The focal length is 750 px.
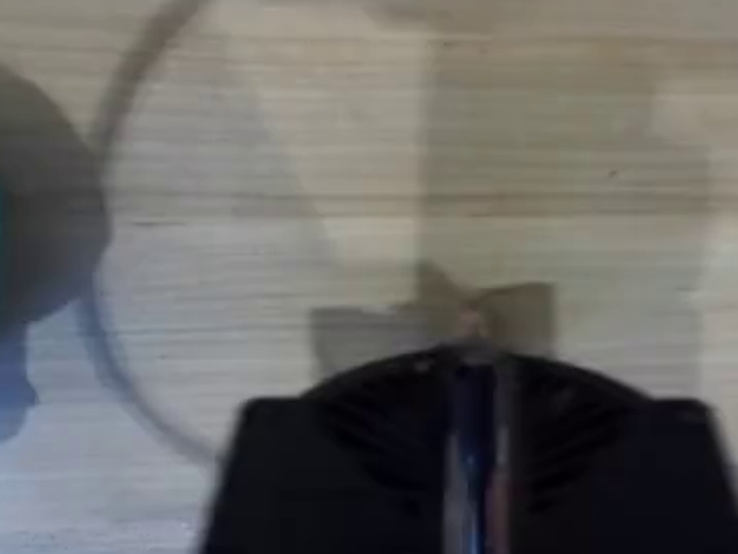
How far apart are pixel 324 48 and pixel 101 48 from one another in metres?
0.05

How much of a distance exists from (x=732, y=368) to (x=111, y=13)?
19.0 cm

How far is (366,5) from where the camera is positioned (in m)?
0.18

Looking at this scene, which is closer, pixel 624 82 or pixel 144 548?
pixel 624 82

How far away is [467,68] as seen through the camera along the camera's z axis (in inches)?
7.35

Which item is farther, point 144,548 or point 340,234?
point 144,548

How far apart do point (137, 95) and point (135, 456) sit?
99 mm

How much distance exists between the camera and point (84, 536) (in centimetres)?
22.7

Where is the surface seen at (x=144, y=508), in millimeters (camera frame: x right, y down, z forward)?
(-64, 67, 225)

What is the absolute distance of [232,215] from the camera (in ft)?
0.65

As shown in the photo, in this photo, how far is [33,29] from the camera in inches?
7.33

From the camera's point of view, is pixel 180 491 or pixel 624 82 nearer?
pixel 624 82

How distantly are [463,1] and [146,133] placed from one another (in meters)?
0.08

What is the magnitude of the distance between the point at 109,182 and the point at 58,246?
22 mm

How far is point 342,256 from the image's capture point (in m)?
0.20

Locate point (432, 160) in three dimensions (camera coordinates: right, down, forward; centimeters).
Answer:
(1.7, -3.0, 19.4)

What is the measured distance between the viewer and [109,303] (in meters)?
0.21

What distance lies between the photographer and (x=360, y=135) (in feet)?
0.63

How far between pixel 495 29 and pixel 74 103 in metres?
0.10

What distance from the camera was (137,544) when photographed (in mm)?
228

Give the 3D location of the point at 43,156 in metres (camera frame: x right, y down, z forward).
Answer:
(-0.078, -0.029, 0.195)
